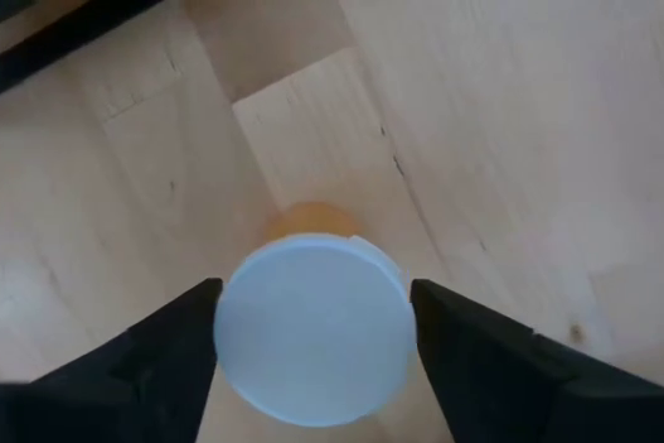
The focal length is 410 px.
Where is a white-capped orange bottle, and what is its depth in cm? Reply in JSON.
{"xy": [314, 327], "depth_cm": 9.1}
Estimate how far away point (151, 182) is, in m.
0.16
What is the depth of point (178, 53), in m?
0.15
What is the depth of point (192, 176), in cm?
15.5
